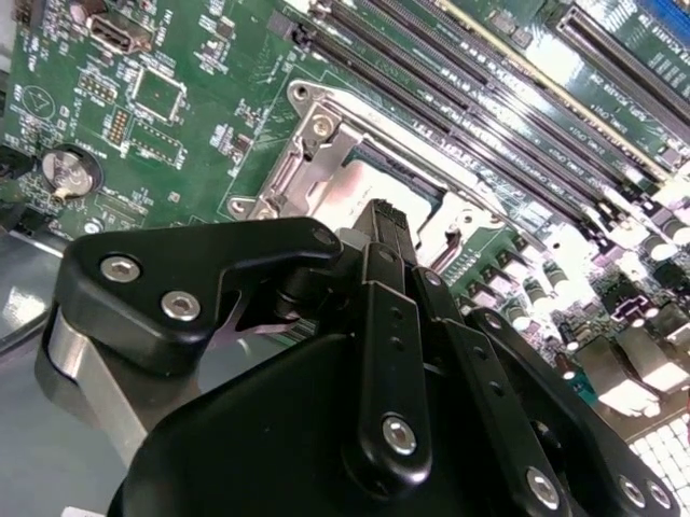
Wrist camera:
Of pixel (275, 434) and pixel (108, 218), which has the smaller depth?
Pixel (275, 434)

What's the as-the-crow-flies distance from pixel (637, 381) to pixel (439, 335)? Report lengths in millimetres.
About 149 millimeters

what is distance of pixel (439, 335) to the camera
Report lengths in millimetres.
About 102 millimeters

How far off is pixel (631, 125) from whoever took this picture? Report lengths in millimetres.
About 155 millimeters

Which one's further back, pixel (430, 495) or pixel (637, 381)?
Pixel (637, 381)

How far off is pixel (108, 218) from pixel (631, 125)? Report lengths in millimetres.
About 218 millimeters

